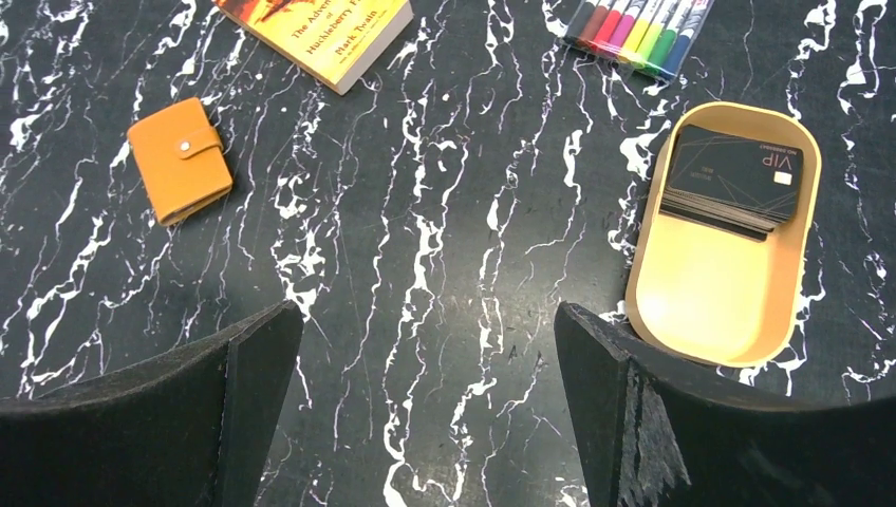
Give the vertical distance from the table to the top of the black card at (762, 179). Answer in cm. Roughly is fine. 3 centimetres
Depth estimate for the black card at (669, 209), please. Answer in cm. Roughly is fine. 36 centimetres
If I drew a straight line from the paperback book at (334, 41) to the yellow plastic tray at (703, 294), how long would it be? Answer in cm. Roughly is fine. 38 centimetres
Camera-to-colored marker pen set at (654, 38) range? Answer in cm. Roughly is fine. 39 centimetres
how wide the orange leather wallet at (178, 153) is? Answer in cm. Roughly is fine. 8 centimetres
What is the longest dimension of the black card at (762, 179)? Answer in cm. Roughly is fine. 9 centimetres
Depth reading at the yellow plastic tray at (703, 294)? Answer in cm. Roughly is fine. 34 centimetres
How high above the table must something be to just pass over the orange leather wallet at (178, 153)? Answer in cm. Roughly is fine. 2 centimetres
